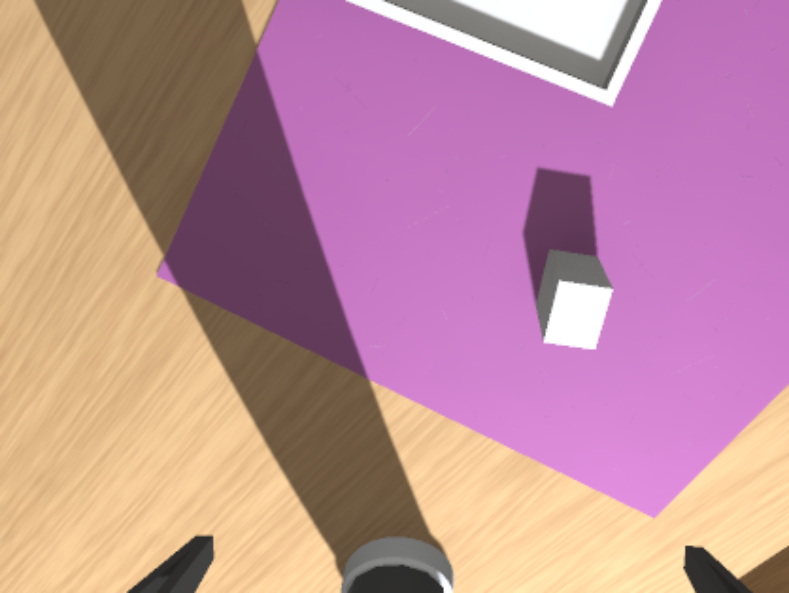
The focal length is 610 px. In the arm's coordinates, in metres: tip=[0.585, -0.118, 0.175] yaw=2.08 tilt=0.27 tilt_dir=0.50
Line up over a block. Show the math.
Block: pixel (572, 299)
Spot straight below the gripper: (461, 172)
Gap right in the image ~ 0.064 m
Gap up in the image ~ -0.059 m
Image right, in the arm's axes = (cos(yaw), sin(yaw)) = (cos(2.08), sin(2.08)) = (-0.487, 0.873)
Image up, in the arm's axes = (-sin(yaw), cos(yaw)) = (-0.873, -0.487)
Move = gap right * image right + gap up * image up = 0.064 * (-0.487, 0.873) + (-0.059) * (-0.873, -0.487) = (0.020, 0.085) m
Goal = tip + move = (0.585, -0.118) + (0.020, 0.085) = (0.605, -0.033) m
Distance to move = sqrt(0.020**2 + 0.085**2) = 0.087 m
Already lined up (within 0.02 m)? 0.087 >= 0.02, so no
